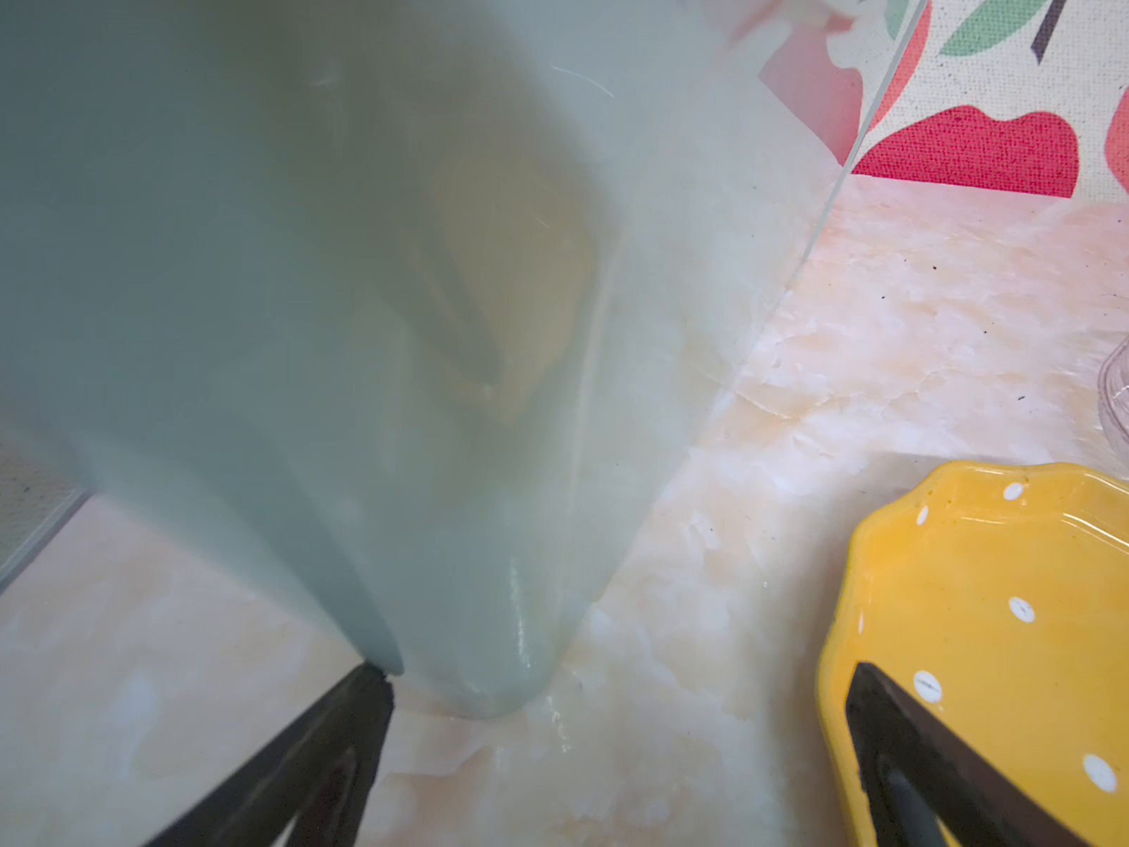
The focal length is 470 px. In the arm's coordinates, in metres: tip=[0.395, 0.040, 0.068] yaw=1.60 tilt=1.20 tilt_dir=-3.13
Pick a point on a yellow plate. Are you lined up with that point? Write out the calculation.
Yellow plate: pixel (1099, 622)
Where the gripper would land, going straight down: (606, 746)
Gap right in the picture ≈ 0.165 m
Gap up in the picture ≈ 0.030 m
Picture right, in the arm's axes = (cos(yaw), sin(yaw)) = (cos(1.60), sin(1.60)) = (-0.029, 1.000)
Picture up, in the arm's axes = (-sin(yaw), cos(yaw)) = (-1.000, -0.029)
Move = gap right * picture right + gap up * picture up = 0.165 * (-0.029, 1.000) + 0.030 * (-1.000, -0.029) = (-0.035, 0.164) m
Target = tip + move = (0.395, 0.040) + (-0.035, 0.164) = (0.360, 0.204) m
Length of the move = sqrt((-0.035)^2 + 0.164^2) = 0.168 m
Lined up (within 0.02 m)? 0.168 >= 0.02, so no
